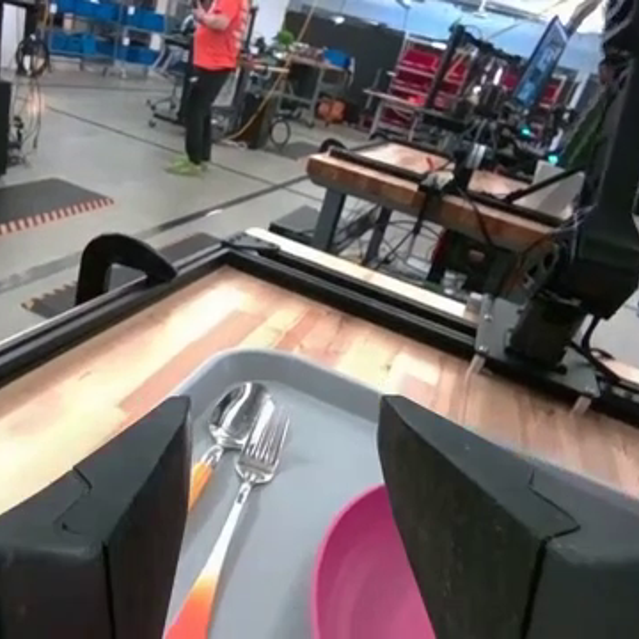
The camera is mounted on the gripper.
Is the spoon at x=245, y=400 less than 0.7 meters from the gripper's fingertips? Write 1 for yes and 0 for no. 1
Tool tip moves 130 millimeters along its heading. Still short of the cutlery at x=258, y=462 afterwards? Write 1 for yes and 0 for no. 1
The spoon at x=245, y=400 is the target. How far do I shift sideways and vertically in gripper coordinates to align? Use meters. 0.007 meters to the left, then 0.141 meters down
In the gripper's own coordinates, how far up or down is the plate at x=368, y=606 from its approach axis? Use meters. 0.182 meters down
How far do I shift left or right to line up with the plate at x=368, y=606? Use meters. 0.056 meters to the right
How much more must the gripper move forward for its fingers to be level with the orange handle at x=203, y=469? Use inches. 8.3 inches
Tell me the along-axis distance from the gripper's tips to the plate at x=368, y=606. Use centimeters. 13.2 centimeters
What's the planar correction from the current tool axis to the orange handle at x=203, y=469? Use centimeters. 3.4 centimeters to the left, then 15.3 centimeters down
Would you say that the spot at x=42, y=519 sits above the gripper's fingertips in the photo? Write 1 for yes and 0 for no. 0
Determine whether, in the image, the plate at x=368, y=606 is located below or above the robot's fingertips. below
